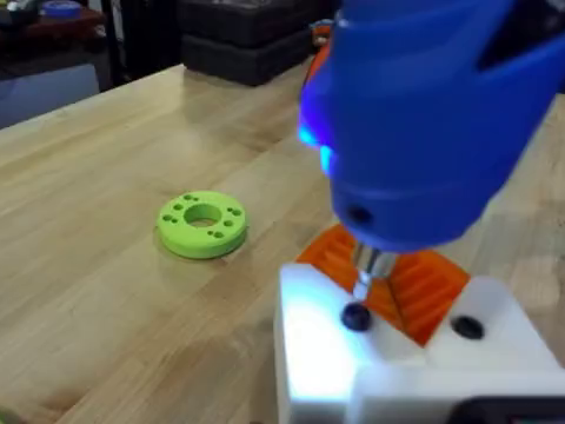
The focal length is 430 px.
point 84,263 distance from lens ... 0.386 m
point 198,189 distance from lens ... 0.496 m
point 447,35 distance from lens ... 0.090 m
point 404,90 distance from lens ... 0.095 m
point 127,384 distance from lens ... 0.297 m
